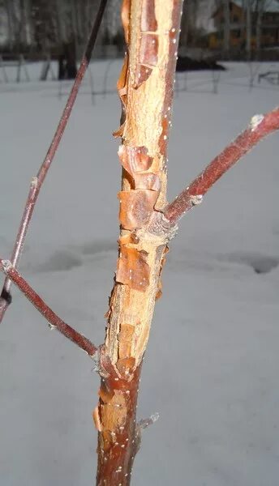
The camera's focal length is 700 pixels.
how long is the curled bark flake @ 122,95 actually, not in the image
(a) 43 millimeters
(b) 72 millimeters
(c) 119 millimeters
(a) 43 millimeters
what is distance of the curled bark flake @ 122,95 to the camera
(a) 203 millimeters
(b) 113 millimeters
(c) 653 millimeters
(d) 364 millimeters
(d) 364 millimeters
